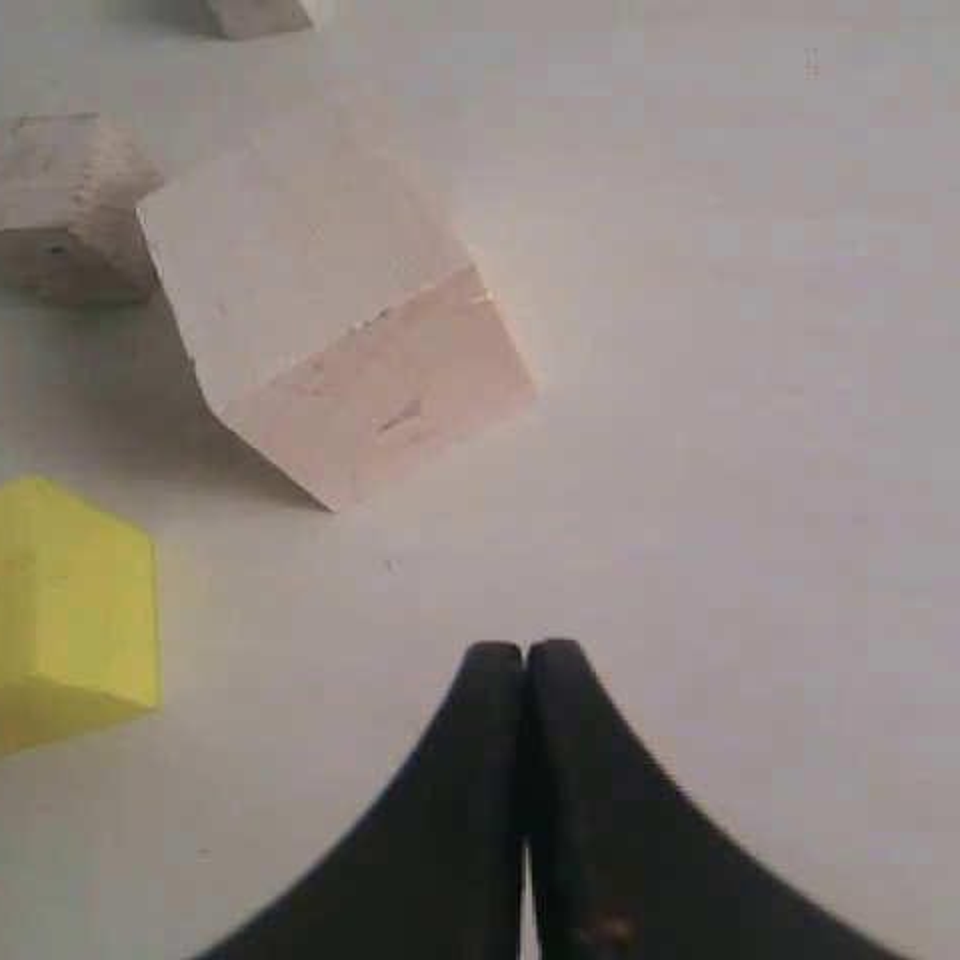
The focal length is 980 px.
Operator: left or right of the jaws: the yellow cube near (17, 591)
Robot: Looks like left.
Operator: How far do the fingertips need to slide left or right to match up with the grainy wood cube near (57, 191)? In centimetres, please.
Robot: Something like 15 cm to the left.
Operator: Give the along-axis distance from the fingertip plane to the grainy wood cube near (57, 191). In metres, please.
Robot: That'd be 0.23 m.
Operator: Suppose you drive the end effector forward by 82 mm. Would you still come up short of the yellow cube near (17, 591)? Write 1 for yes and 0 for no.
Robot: 1
